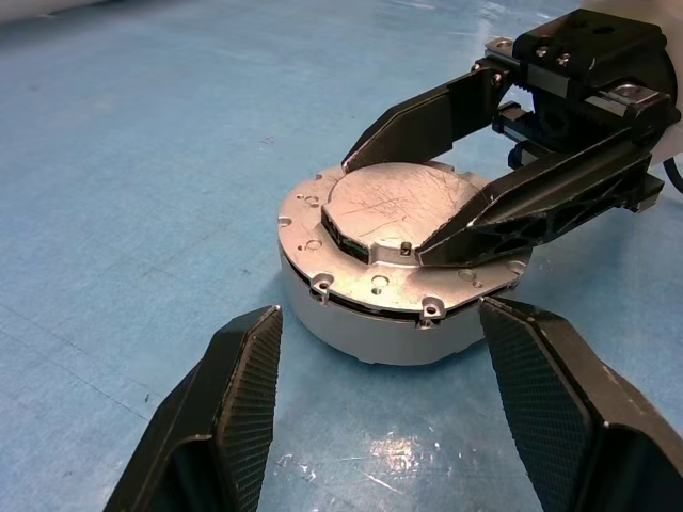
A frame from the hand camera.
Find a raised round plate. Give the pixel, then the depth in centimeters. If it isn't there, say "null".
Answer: (400, 203), 14.3 centimeters
